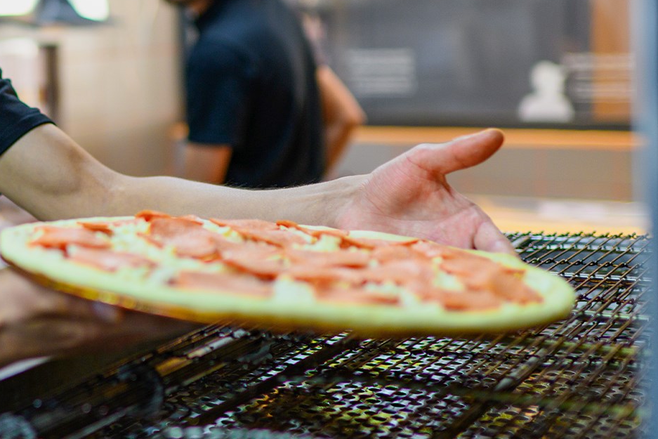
- For this image, determine the depth of the unbaked pizza at (288, 274). Measure in cm.
- 85.9 cm
- What's the depth to the pizza crust at (286, 307), in cm?
- 81.2 cm
- Compute the depth of the spot at pixel (255, 305) in camera coordinates. Measure in cm.
- 81.6 cm
- what depth is the spot at pixel (66, 296) at
Measure in cm.
- 82.9 cm
- What is the depth value of the spot at pixel (377, 183), in cm?
- 107.8 cm
- How far does the spot at pixel (42, 197) lie from the point of view of this shot, in cm?
- 121.0 cm
- Could you work out the distance between the unbaked pizza at (288, 274) and the pizza crust at (286, 307), in cm?
- 5.0 cm
